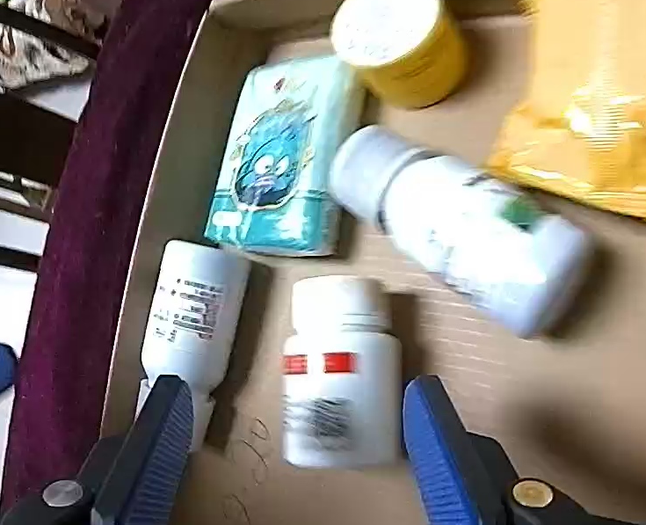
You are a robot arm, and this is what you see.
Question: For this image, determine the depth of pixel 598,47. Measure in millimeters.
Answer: around 124 millimeters

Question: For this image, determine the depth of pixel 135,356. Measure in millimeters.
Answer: around 203 millimeters

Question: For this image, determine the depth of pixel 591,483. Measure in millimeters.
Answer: around 121 millimeters

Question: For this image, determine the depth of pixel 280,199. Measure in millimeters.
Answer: around 179 millimeters

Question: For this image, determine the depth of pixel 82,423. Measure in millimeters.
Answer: around 234 millimeters

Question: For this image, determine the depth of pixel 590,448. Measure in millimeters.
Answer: around 123 millimeters

